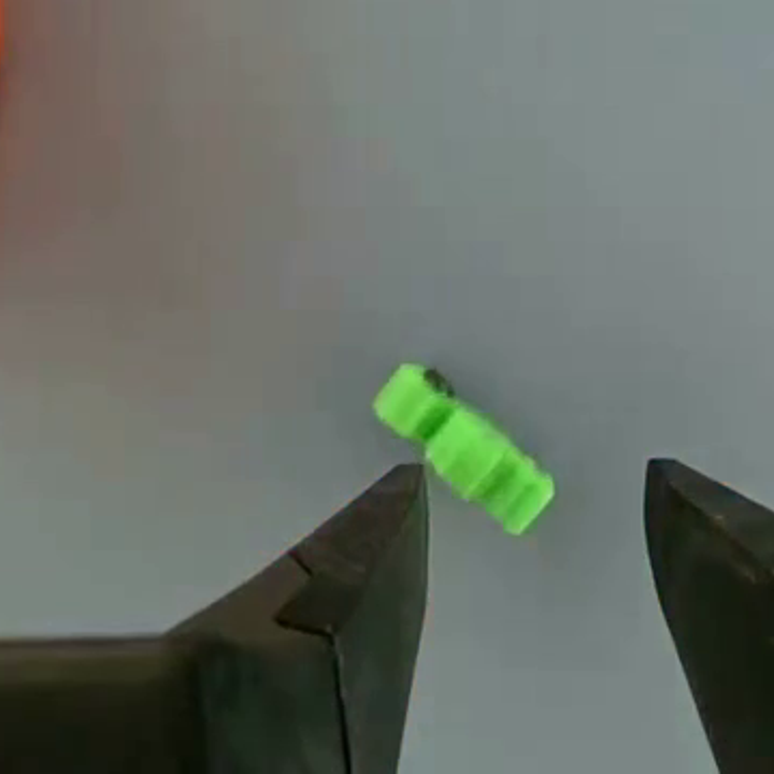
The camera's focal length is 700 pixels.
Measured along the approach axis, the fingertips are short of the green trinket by 1 centimetre.
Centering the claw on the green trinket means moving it 1 centimetre left and 0 centimetres up.
